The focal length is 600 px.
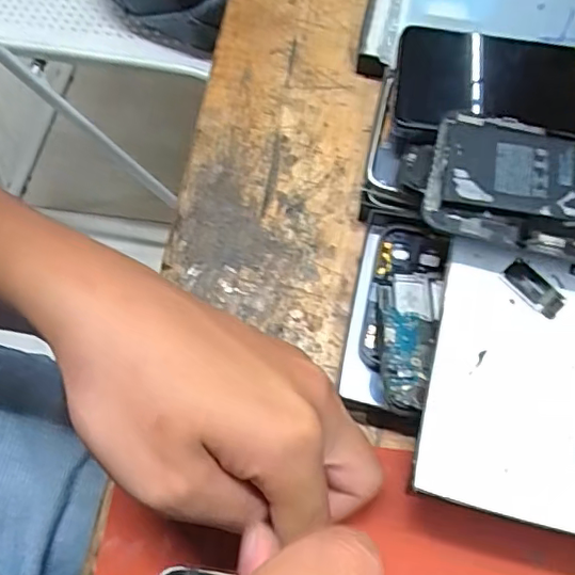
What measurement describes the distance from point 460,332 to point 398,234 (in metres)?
0.07

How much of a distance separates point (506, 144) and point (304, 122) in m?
0.12

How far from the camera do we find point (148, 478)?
19.4cm

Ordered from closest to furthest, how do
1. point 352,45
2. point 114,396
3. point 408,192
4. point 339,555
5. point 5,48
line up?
1. point 339,555
2. point 114,396
3. point 408,192
4. point 352,45
5. point 5,48

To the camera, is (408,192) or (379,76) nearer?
(408,192)

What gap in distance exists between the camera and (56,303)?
213 millimetres

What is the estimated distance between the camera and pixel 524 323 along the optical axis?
27.0 centimetres

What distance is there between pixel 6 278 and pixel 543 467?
0.729 ft

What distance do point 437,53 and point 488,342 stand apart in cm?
16.3

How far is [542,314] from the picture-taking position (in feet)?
0.89

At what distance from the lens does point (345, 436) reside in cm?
22.7

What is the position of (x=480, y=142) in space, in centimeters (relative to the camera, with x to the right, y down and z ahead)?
(8.9, -6.6, 28.2)

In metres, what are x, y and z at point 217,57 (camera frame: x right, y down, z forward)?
(-0.042, -0.137, 0.372)

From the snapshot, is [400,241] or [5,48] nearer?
[400,241]

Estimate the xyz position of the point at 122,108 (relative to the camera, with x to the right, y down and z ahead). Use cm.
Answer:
(-31.3, -33.8, 117.9)

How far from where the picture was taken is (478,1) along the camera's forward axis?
35.1 centimetres

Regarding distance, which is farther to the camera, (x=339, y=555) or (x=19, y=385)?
(x=19, y=385)

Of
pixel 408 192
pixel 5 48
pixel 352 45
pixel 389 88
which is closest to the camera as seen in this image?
pixel 408 192

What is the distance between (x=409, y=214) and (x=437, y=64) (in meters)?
0.09

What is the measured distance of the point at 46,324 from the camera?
8.46 inches

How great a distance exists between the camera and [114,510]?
0.25 m

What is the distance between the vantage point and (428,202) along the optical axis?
27.3cm

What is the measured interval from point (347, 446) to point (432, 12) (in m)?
0.25
